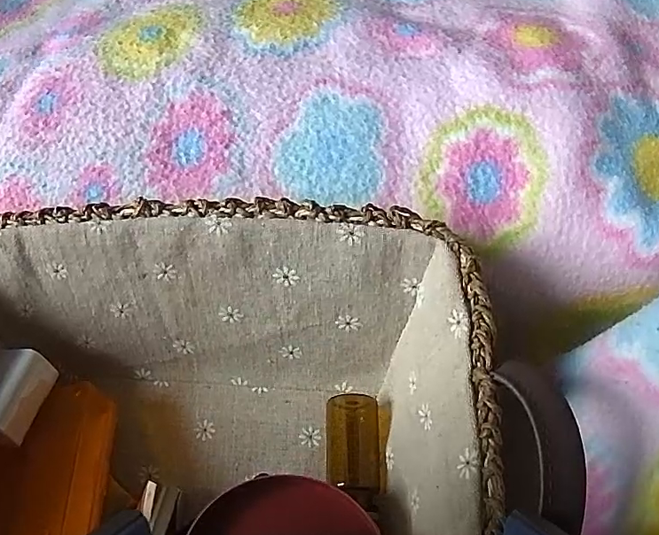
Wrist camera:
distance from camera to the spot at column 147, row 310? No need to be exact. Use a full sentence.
The distance from the camera to the spot at column 147, row 310 is 26 centimeters.
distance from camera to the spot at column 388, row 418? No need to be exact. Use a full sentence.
The distance from the camera to the spot at column 388, row 418 is 26 centimeters.
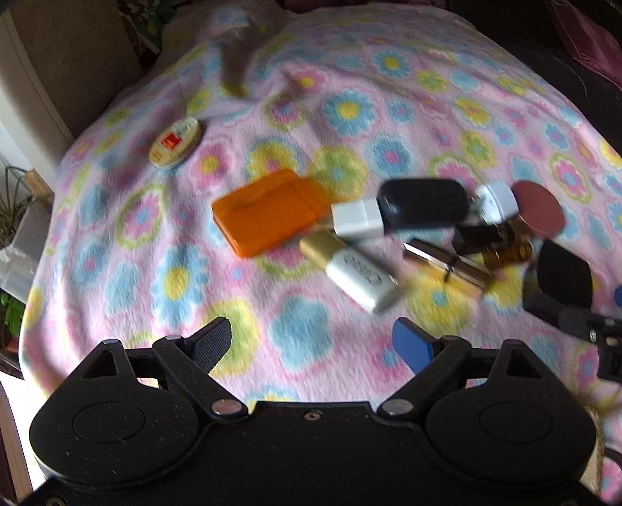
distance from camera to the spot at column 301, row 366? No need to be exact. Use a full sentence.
The distance from the camera to the spot at column 301, row 366 is 18 centimeters.
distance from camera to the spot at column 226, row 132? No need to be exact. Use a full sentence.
The distance from the camera to the spot at column 226, row 132 is 28 centimeters.
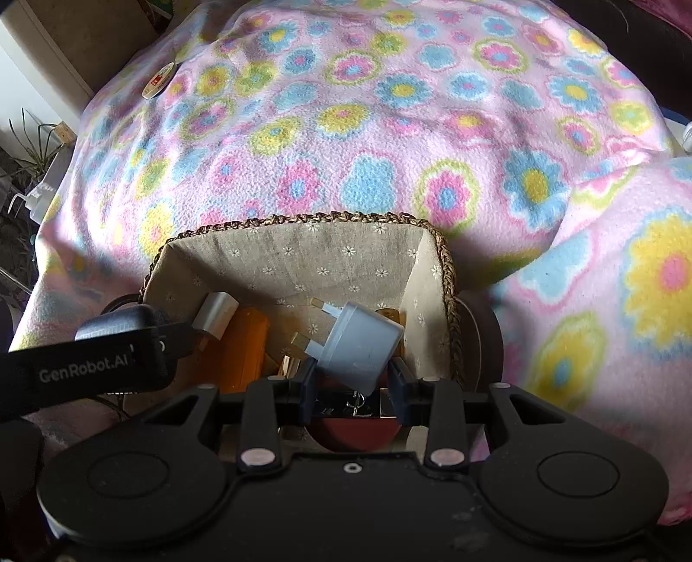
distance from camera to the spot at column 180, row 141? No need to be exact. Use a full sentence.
The distance from the camera to the spot at column 180, row 141 is 30 centimeters.
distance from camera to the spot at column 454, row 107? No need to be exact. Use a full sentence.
The distance from the camera to the spot at column 454, row 107 is 25 centimeters.
